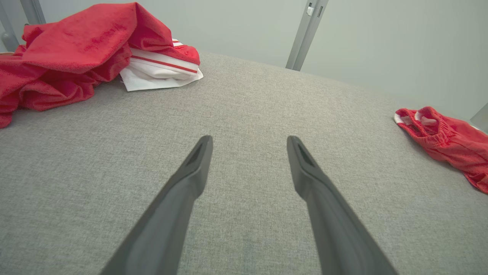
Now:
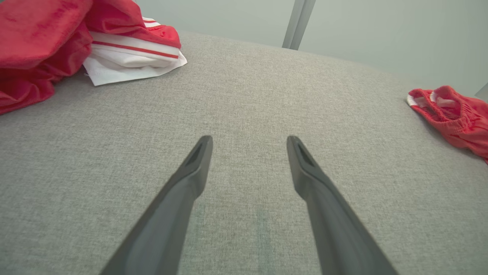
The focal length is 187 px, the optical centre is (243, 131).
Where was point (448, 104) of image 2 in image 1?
[432, 123]
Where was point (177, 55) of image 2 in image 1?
[196, 70]
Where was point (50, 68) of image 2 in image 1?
[94, 74]
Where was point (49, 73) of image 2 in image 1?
[92, 78]
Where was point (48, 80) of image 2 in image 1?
[91, 84]
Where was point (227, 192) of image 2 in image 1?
[234, 180]
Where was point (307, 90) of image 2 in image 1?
[304, 105]
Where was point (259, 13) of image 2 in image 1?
[266, 37]
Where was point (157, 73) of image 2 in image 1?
[178, 84]
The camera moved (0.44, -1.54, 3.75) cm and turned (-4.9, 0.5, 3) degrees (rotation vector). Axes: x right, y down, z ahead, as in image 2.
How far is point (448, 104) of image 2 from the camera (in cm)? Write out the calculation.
Same point in image 1: (432, 123)
Lens distortion: too large to triangulate
Depth: about 24.2 cm
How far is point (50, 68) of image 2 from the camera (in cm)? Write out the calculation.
Same point in image 1: (94, 74)
Lens distortion: too large to triangulate
Depth: about 17.1 cm
